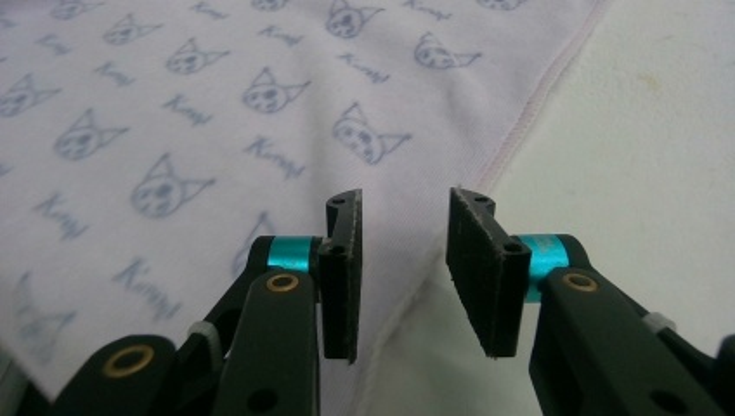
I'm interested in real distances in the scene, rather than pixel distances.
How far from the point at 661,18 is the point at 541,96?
3.20 inches

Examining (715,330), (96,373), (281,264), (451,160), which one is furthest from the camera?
(451,160)

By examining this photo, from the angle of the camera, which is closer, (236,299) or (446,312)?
(236,299)

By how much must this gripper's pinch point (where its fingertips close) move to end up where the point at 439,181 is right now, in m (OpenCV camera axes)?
(0.017, -0.016, 0.021)

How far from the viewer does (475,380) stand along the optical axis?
0.323ft

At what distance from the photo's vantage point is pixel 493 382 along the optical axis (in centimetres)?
9.8

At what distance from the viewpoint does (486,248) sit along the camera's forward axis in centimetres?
7.4

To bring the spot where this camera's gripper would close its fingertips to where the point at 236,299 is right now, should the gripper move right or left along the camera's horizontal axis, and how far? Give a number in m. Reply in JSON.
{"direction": "left", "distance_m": 0.033}

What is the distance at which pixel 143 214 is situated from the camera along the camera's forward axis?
0.124 m

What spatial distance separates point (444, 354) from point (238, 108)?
4.91 inches

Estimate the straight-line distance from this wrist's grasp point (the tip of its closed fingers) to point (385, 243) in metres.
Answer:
0.012

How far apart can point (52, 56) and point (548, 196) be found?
24.6 cm

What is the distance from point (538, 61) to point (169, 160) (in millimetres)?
158

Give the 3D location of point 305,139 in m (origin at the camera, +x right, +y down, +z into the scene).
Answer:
(-0.023, -0.026, 0.144)

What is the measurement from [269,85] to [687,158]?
162 millimetres

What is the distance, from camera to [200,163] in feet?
0.474

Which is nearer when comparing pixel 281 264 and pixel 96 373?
pixel 96 373

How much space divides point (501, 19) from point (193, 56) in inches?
5.97

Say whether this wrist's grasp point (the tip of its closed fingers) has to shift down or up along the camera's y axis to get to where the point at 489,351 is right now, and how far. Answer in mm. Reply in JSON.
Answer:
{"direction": "down", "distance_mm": 21}

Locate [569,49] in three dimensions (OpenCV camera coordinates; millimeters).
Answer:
(90, -70, 167)

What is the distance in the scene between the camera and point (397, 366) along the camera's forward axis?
0.102 meters

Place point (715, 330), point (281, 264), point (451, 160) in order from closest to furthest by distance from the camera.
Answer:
point (281, 264) → point (715, 330) → point (451, 160)

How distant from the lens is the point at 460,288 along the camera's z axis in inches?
3.64

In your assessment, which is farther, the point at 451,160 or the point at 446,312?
the point at 451,160

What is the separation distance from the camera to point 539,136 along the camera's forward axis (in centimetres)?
14.1

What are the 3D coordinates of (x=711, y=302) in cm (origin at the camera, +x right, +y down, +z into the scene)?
(9.6, 2.6, 10.4)

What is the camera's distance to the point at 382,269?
119mm
